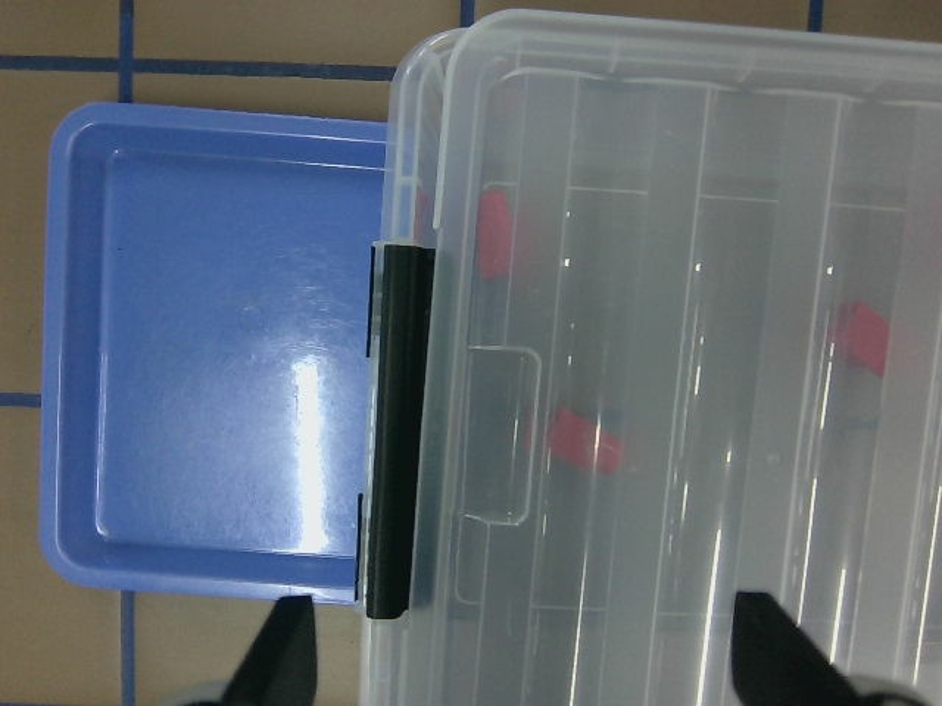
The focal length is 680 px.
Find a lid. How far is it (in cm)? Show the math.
Pixel: (208, 375)
Opposite edges: (190, 592), (220, 112)
Apparent size = sqrt((220 - 190)^2 + (592 - 112)^2) = 481 px
Physical size ≈ 33.3 cm
Depth = focal length * physical size / apparent size = 680 * 33.3 / 481 = 47.1 cm
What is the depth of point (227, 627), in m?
0.504
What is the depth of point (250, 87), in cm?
48.1
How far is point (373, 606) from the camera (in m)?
0.322
